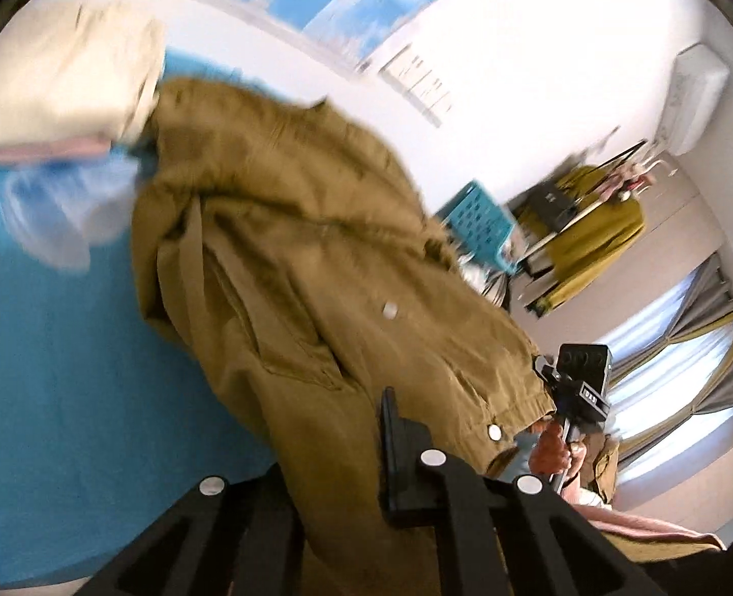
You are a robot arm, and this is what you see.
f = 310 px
Point to a teal plastic crate, then give the depth in centimeters. Write "skip" for anything that's not in the picture. -> (479, 219), 80.6 centimeters
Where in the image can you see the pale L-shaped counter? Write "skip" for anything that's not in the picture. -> skip
Which one's further back, the spot at (395, 497) or the spot at (549, 190)? -> The spot at (549, 190), it's more distant.
